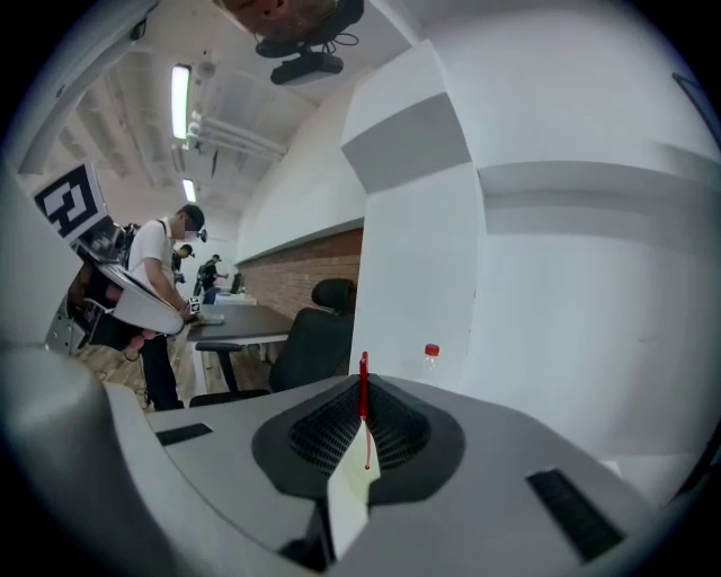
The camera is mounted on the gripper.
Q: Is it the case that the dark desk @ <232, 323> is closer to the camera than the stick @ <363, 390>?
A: no
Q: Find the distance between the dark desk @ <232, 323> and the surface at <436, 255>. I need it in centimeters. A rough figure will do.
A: About 131 cm apart.
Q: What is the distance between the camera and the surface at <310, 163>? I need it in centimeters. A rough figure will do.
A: The depth is 114 cm.
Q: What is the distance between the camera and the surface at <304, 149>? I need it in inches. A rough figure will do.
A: It's 50 in away.
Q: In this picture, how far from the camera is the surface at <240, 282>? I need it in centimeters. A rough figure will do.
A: Around 305 cm.
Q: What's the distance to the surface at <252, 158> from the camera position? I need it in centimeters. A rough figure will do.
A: It's roughly 203 cm from the lens.
